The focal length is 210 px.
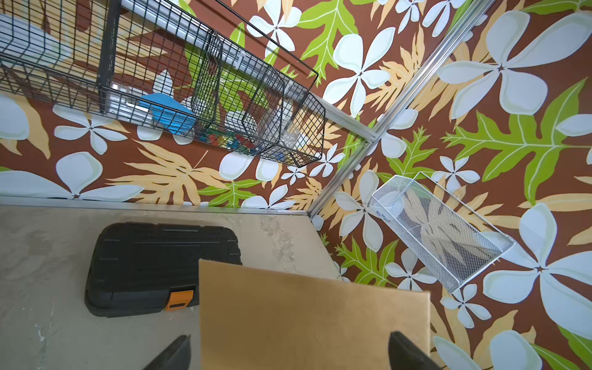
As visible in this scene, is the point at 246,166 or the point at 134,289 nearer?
the point at 134,289

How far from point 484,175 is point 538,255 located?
17.8 centimetres

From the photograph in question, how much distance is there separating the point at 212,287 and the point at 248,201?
522mm

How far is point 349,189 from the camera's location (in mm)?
794

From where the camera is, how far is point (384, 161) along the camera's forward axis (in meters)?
0.703

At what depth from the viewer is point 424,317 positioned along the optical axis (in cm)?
12.2

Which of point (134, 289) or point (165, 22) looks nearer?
point (165, 22)

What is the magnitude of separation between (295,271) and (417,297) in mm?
514

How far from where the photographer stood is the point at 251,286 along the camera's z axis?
0.160 m

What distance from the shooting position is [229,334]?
0.168 m

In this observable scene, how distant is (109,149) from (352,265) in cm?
74.4

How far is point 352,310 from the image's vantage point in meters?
0.135

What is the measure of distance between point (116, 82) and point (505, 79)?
816mm

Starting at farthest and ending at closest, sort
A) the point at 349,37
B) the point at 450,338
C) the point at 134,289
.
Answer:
the point at 450,338, the point at 349,37, the point at 134,289

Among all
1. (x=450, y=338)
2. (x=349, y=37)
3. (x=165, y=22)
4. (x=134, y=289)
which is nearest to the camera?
(x=165, y=22)

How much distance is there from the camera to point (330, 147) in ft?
2.257

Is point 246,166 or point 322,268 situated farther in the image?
point 322,268

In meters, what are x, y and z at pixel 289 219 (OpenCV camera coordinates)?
(-0.019, 0.124, 0.755)

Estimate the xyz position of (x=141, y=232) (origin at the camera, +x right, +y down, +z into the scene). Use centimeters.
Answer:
(-27.6, 8.3, 37.3)

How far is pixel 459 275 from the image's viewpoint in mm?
514

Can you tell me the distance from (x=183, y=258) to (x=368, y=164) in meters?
0.625

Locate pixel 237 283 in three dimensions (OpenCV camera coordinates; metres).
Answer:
(-0.045, 0.074, 0.163)

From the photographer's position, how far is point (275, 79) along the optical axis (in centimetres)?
40.9
